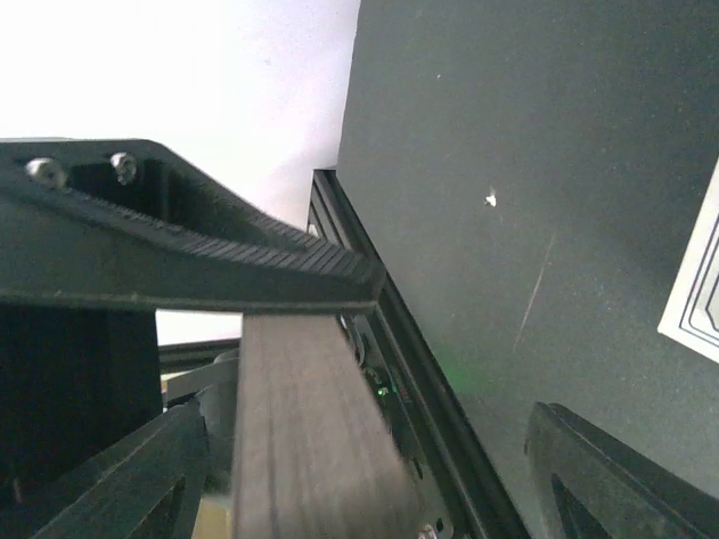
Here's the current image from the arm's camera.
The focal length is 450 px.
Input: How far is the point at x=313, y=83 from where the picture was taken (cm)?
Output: 47.3 centimetres
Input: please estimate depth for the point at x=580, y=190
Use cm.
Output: 16.6 centimetres
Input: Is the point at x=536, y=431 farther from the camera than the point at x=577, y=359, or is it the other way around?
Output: The point at x=577, y=359
